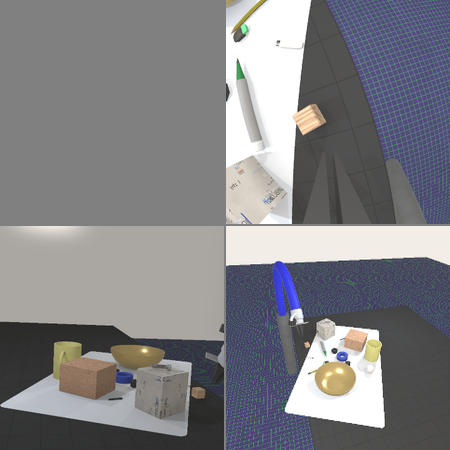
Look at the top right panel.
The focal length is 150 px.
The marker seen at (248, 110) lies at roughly 18 cm from the camera.
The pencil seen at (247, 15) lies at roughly 18 cm from the camera.
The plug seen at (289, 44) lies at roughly 17 cm from the camera.
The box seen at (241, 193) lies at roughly 14 cm from the camera.
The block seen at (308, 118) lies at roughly 16 cm from the camera.
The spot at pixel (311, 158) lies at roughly 19 cm from the camera.
